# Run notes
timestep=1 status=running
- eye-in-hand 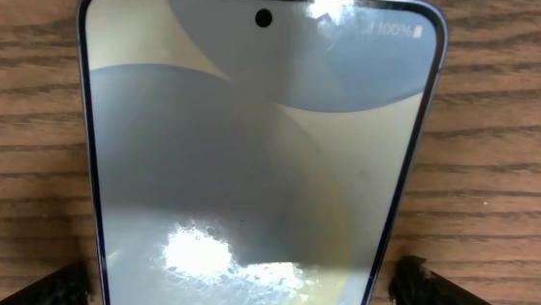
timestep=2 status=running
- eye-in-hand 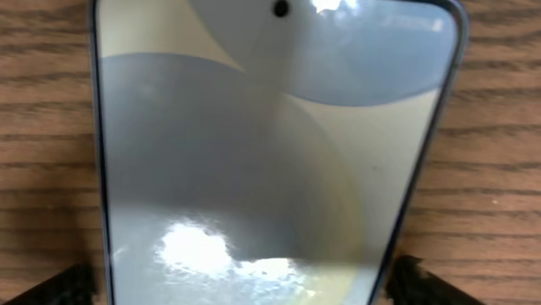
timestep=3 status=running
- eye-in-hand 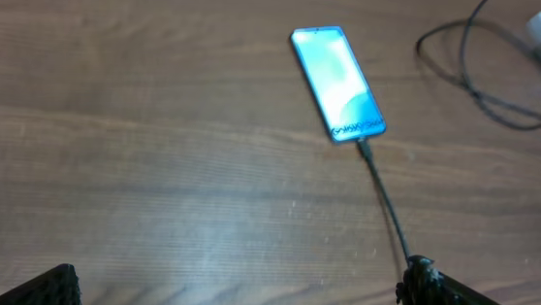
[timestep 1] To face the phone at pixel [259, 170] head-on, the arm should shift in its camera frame up.
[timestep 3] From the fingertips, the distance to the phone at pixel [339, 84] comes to 0.35 metres.
